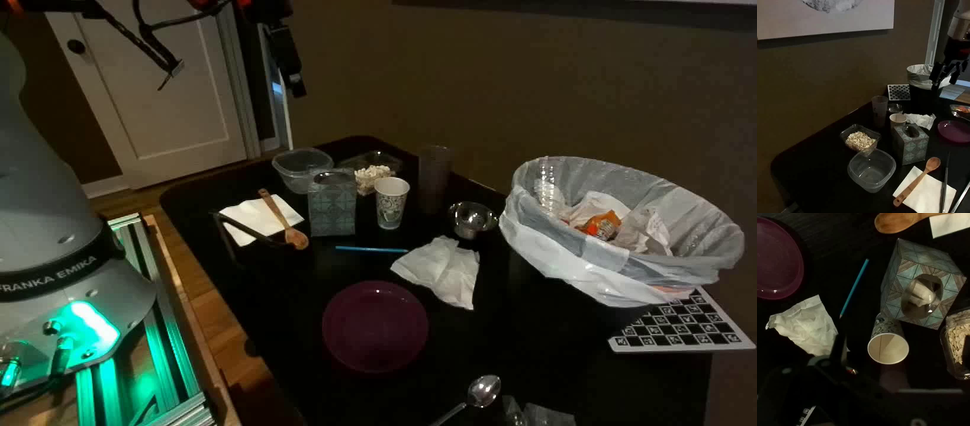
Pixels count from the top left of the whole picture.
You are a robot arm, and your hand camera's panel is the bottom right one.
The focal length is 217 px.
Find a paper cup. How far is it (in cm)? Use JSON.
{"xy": [887, 347], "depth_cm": 52.6}
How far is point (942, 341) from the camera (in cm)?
50.4
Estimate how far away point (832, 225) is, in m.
0.445
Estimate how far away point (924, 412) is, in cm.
7.5
